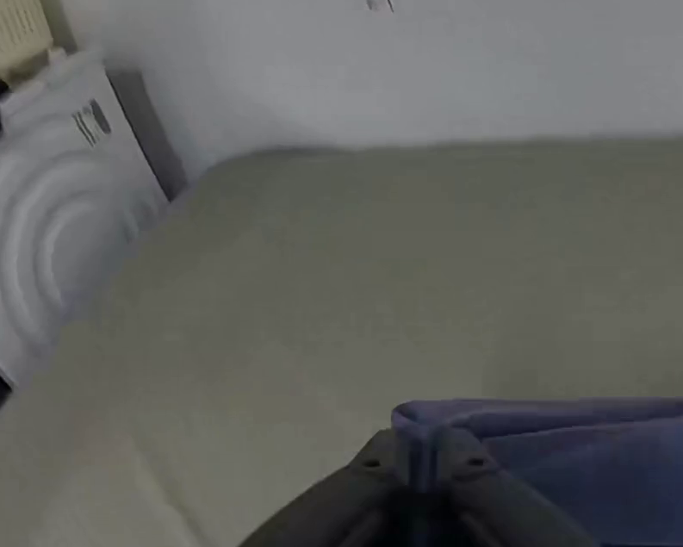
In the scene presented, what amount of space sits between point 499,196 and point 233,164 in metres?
0.59

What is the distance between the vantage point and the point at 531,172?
0.68m

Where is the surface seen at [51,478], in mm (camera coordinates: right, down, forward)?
(-353, 245, 496)

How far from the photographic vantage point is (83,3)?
98.5 centimetres

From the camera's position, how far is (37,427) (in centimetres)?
56.9

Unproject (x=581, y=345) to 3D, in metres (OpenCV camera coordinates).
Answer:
(0.226, 0.073, 0.423)

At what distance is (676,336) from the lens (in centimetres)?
38.8

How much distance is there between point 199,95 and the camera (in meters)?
1.05

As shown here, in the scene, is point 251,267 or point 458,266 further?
point 251,267

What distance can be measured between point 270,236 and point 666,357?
0.56 m

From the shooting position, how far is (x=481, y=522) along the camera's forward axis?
0.253ft

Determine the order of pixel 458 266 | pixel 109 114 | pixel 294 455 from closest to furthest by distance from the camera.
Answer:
pixel 294 455 → pixel 458 266 → pixel 109 114

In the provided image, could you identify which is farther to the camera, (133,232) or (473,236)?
(133,232)

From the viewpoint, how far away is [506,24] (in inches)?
27.84

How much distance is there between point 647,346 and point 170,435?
19.33 inches

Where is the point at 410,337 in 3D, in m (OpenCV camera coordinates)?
(0.071, 0.067, 0.504)

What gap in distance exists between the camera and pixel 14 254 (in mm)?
770

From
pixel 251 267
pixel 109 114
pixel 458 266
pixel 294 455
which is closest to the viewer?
pixel 294 455

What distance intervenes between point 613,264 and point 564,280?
0.207ft

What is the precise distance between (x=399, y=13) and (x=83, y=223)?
72.5cm

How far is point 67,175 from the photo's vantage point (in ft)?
2.86

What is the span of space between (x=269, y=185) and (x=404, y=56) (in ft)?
1.11

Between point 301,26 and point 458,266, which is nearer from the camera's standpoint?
point 458,266
